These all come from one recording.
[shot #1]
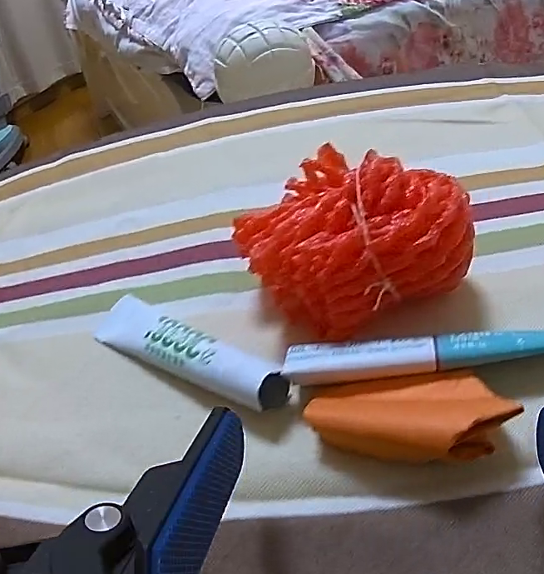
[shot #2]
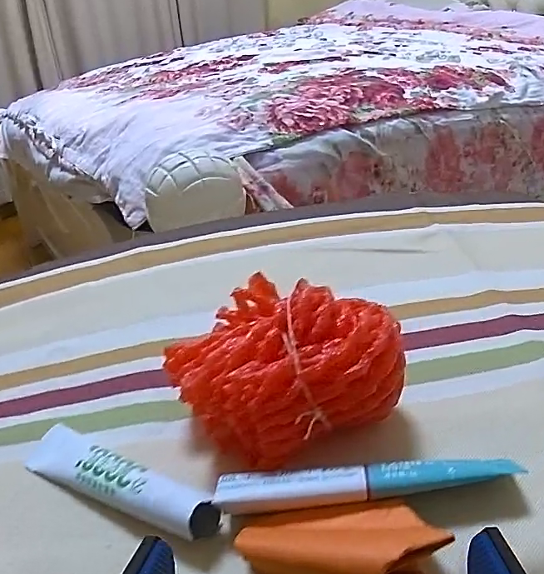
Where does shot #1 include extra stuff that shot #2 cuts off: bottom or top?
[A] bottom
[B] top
[A]
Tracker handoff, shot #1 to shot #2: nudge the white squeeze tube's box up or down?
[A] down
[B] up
[A]
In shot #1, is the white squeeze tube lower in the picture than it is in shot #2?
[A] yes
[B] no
[B]
